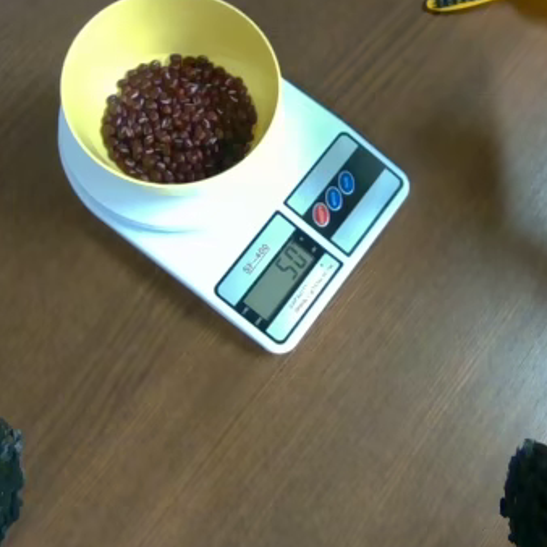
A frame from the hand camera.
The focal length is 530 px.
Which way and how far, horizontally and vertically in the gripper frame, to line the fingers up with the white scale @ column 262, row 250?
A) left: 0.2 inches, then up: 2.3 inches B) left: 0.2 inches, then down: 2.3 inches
B
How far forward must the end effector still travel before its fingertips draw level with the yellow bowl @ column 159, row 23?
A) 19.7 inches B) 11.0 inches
B
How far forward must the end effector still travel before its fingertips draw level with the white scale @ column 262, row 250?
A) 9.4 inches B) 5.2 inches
A
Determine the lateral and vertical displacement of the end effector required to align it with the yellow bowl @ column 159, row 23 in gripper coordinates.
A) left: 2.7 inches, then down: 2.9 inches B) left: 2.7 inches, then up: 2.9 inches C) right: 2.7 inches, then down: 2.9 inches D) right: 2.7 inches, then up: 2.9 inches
B
